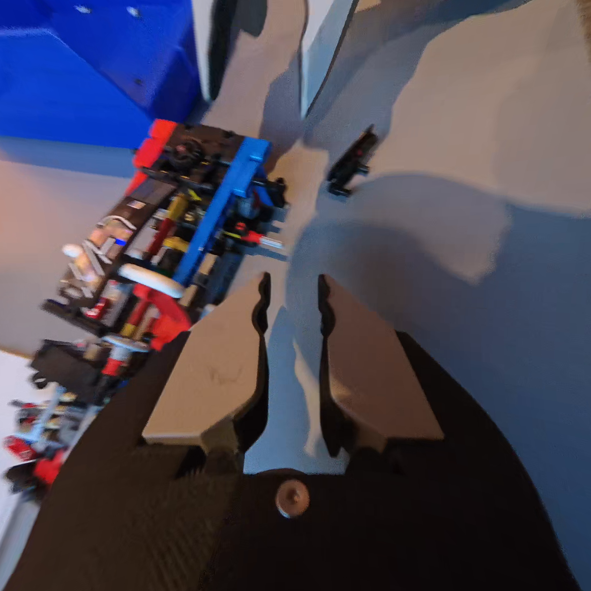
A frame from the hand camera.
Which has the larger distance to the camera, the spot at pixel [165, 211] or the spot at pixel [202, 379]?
The spot at pixel [165, 211].
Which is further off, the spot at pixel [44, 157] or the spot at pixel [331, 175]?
The spot at pixel [44, 157].
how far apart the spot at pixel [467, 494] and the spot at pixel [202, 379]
~0.065 m.
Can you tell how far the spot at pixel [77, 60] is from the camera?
~0.169 m.
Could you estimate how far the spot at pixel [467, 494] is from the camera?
~0.053 m.
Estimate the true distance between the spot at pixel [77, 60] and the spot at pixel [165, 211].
~0.094 m.
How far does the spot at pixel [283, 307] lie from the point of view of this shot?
~0.191 m.
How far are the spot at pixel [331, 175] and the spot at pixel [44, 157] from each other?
~0.294 m.
